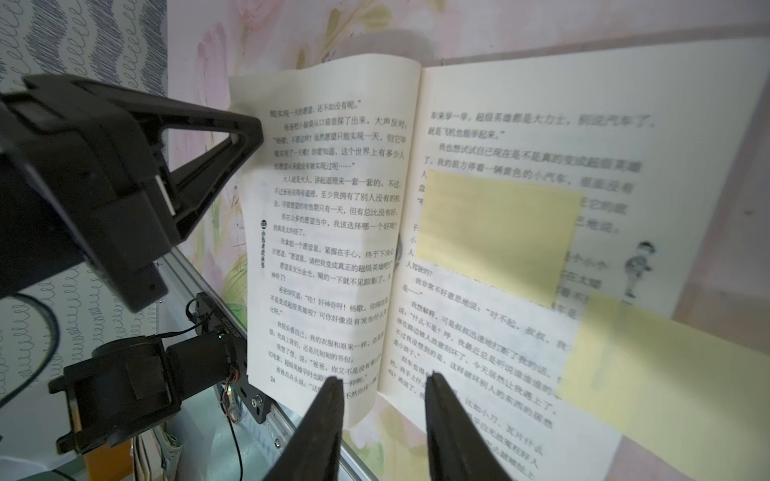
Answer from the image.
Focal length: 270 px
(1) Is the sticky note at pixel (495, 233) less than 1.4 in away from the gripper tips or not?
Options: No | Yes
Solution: No
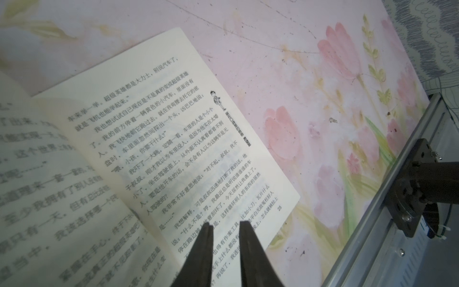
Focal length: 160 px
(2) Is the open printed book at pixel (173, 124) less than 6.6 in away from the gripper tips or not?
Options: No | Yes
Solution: Yes
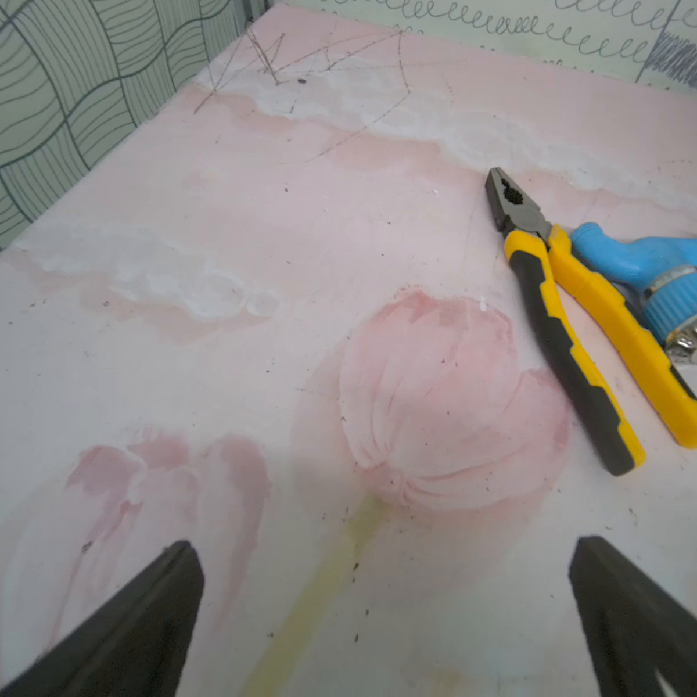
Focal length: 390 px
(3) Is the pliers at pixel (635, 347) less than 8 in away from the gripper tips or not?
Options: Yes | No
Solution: Yes
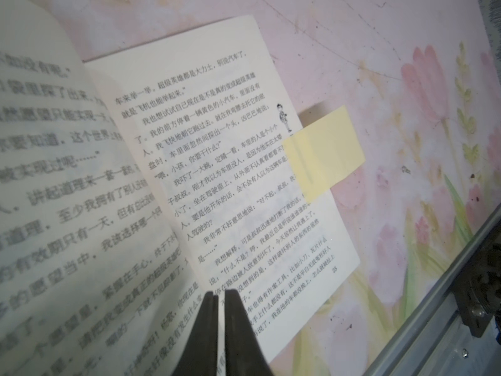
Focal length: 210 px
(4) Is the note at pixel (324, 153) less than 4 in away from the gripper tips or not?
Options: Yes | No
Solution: No
